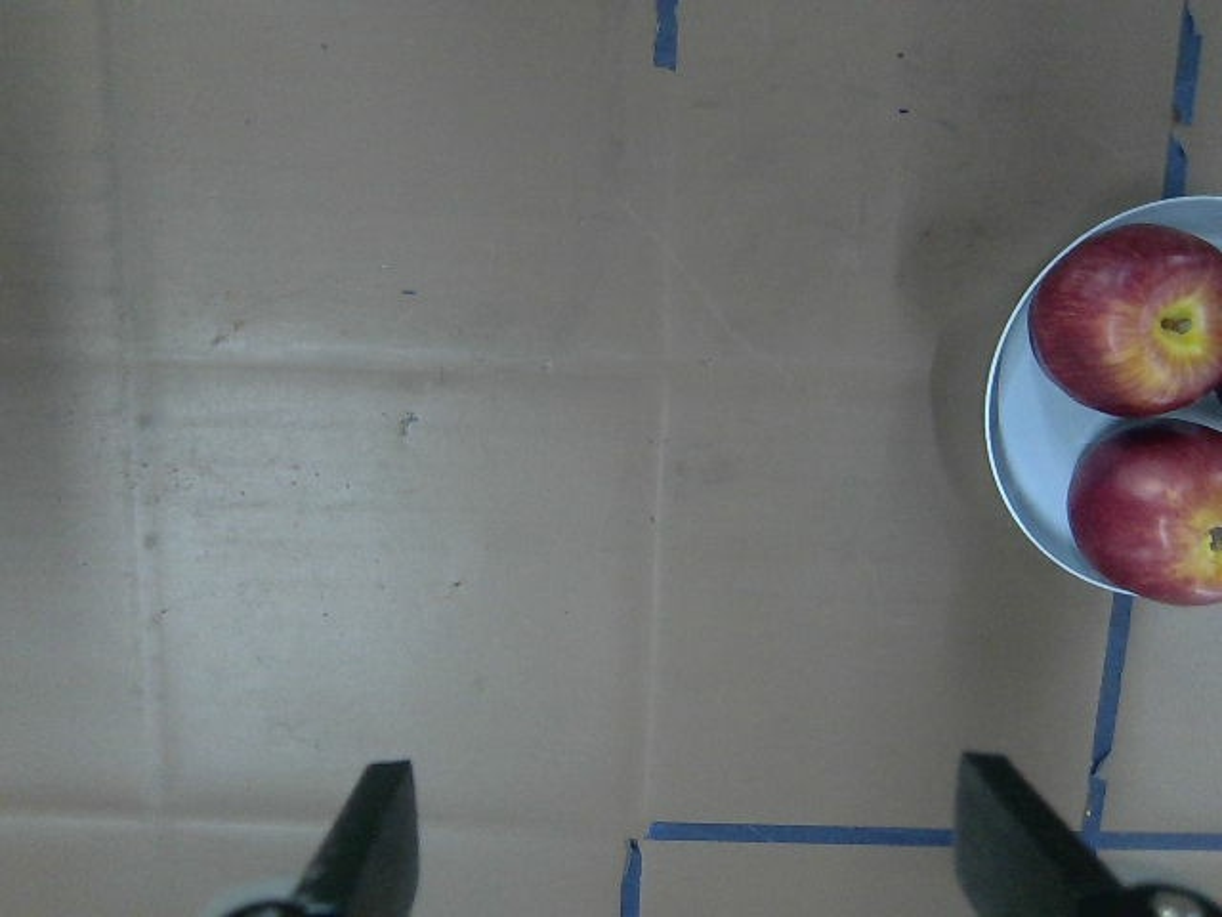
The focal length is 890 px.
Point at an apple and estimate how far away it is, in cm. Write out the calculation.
Position in the image: (1127, 314)
Edges: (1125, 226), (1125, 415)
Span in pixels = 415 - 226 = 189 px
Actual span: about 7.6 cm
Depth = focal length * actual span / span in pixels = 890 * 7.6 / 189 = 35.8 cm
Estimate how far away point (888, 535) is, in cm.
42.8
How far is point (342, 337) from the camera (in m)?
0.411
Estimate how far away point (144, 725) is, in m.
0.441
